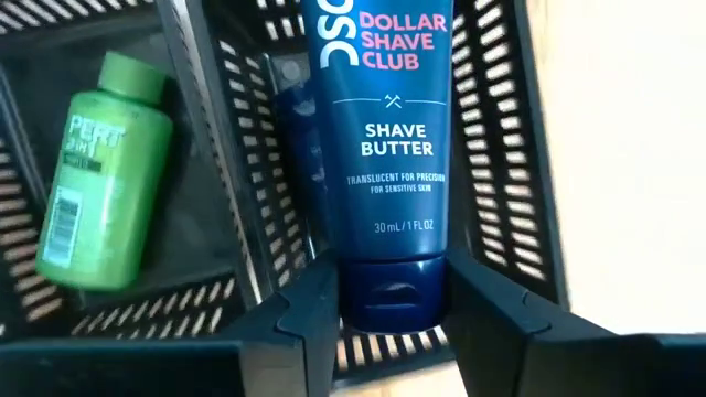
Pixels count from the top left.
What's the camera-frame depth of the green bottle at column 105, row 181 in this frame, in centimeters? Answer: approx. 14.2 centimeters
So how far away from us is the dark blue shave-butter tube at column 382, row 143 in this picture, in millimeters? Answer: approx. 80 millimeters
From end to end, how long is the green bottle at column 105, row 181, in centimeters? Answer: approx. 9.7 centimeters
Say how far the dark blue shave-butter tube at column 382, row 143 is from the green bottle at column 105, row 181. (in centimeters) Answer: approx. 12.4 centimeters
